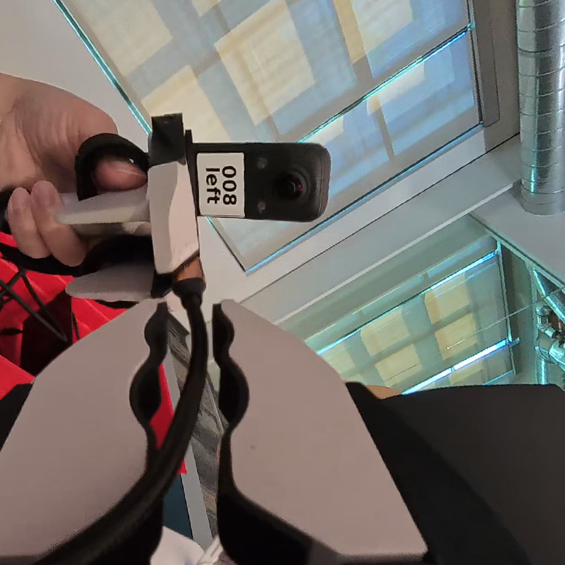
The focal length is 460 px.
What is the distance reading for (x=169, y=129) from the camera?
0.687 feet

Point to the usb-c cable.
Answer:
(198, 383)

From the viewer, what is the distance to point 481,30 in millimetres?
3372

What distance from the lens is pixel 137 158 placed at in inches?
8.28

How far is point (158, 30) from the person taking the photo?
265.1 cm

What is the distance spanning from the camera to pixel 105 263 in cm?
22.0

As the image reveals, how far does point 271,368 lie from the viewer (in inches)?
3.90

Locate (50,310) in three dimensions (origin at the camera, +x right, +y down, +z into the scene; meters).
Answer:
(-0.267, 0.033, 0.483)

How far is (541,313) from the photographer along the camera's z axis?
445.3 centimetres

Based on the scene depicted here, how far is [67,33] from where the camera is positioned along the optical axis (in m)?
2.41

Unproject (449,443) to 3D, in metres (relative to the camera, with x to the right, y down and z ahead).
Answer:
(0.172, 0.180, 0.528)
